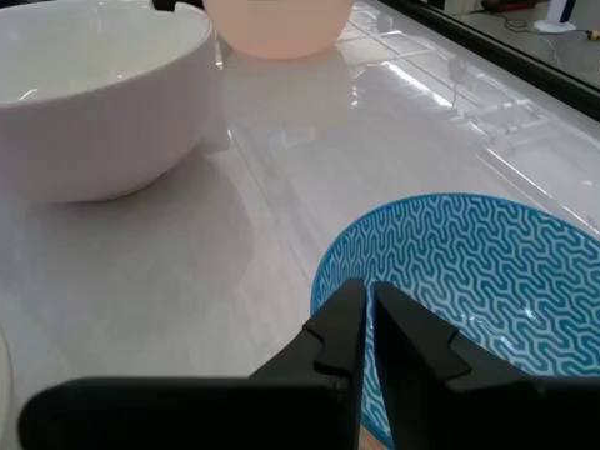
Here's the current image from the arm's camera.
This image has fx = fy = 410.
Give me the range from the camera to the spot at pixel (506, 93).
The spot at pixel (506, 93) sits about 34.9 centimeters away.
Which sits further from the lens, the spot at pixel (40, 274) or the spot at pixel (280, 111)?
That's the spot at pixel (280, 111).
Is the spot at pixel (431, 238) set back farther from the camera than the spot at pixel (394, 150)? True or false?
False.
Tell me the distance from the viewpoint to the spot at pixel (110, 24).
The depth is 31.4 centimeters.
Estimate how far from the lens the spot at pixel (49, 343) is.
About 18.4 centimeters from the camera.
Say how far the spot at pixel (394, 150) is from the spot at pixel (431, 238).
Best guess: 10.6 centimeters.
